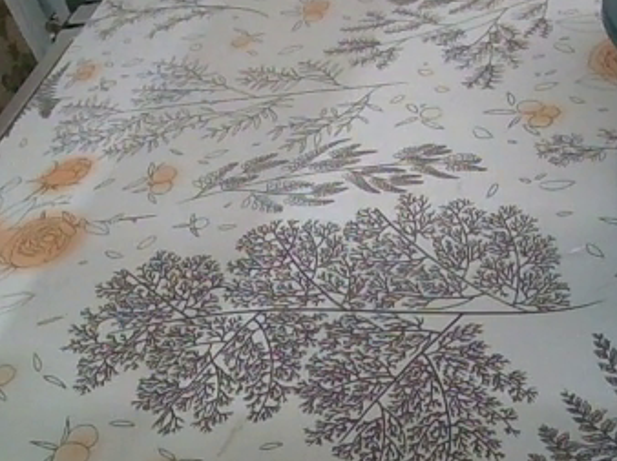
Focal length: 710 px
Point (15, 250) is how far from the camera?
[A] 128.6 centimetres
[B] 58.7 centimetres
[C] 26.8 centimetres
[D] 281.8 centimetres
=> C
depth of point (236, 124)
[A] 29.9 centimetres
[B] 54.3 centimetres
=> A
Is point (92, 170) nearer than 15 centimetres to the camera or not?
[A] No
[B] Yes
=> A
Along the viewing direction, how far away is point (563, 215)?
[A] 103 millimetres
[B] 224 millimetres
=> B
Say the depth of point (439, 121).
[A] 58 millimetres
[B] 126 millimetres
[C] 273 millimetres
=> C
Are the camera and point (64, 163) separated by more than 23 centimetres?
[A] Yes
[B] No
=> A
